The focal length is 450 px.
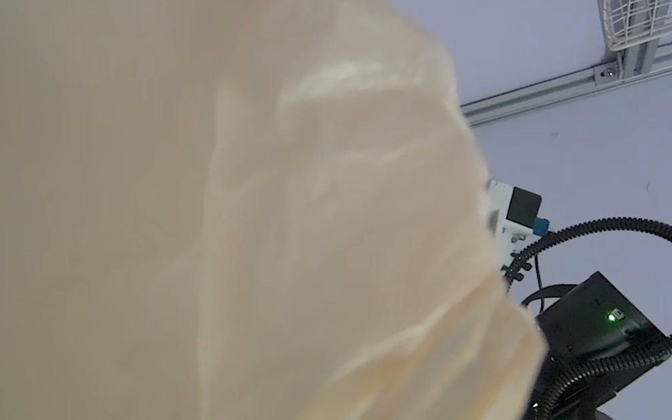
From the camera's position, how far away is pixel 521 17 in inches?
24.70

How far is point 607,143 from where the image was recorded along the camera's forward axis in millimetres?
759

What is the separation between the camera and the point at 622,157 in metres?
0.748

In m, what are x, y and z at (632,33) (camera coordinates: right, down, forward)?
(0.344, -0.191, 0.647)

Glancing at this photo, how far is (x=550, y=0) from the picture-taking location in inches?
23.63

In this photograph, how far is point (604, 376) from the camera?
14.80 inches

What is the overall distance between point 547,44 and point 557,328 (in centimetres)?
43.5

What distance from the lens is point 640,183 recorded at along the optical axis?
28.93 inches

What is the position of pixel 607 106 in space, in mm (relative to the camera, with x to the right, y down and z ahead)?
(381, -135, 767)

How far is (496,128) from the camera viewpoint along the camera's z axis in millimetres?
826

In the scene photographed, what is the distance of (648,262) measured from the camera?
714 millimetres

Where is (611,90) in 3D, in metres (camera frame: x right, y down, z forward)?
(0.385, -0.155, 0.767)

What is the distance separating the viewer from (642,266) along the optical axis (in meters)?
0.716
